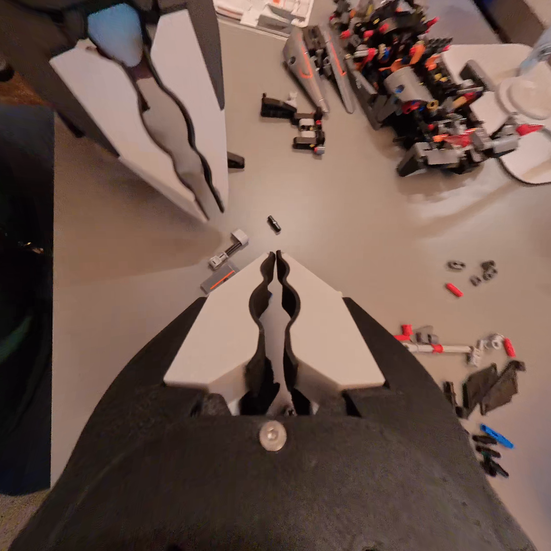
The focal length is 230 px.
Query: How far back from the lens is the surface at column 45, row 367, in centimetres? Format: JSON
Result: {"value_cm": 22.2}
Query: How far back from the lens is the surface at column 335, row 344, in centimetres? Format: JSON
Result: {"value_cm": 7.5}
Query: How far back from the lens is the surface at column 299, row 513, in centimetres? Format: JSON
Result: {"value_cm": 4.0}
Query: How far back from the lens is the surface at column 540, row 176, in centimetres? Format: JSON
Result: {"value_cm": 26.6}
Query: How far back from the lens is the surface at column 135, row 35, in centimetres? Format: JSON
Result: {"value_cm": 12.0}
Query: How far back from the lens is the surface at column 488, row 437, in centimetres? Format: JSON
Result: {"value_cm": 17.7}
